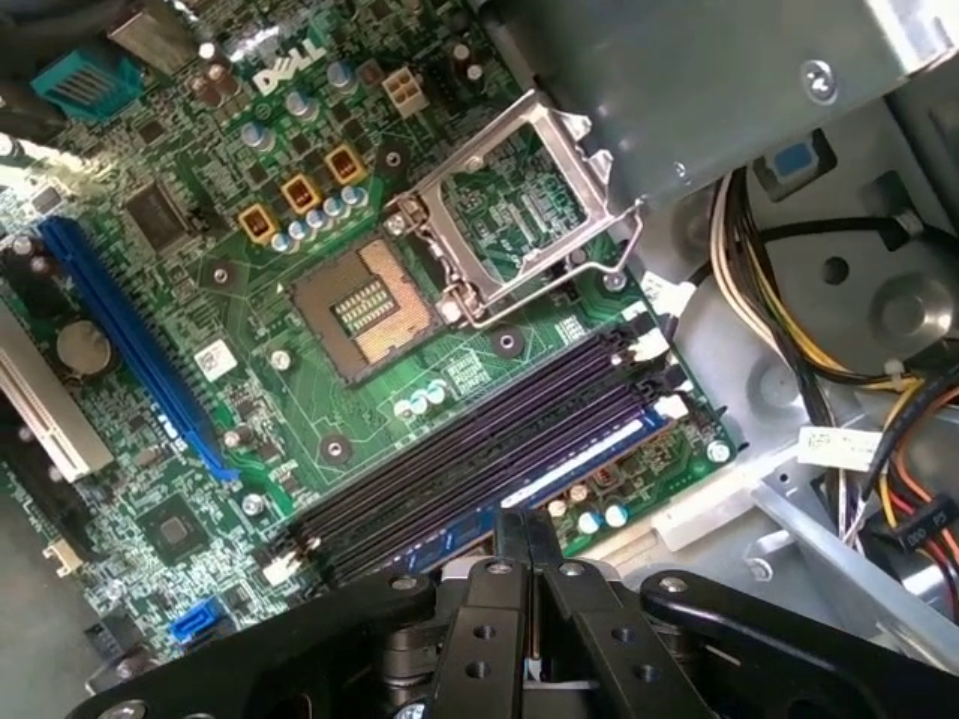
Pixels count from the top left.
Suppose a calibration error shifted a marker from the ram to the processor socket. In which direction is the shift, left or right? Left.
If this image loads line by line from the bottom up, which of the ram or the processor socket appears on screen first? The ram.
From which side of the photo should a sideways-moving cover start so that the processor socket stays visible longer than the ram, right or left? Right.
